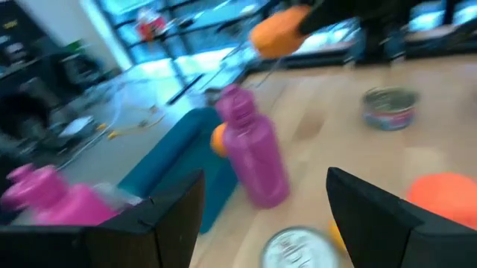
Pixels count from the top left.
<question>which closer to fingertip, the can at x=390, y=101 or the purple bottle at x=250, y=144
Answer in a sentence.</question>
<answer>Considering the can at x=390, y=101 and the purple bottle at x=250, y=144, the one nearest the gripper tips turns out to be the purple bottle.</answer>
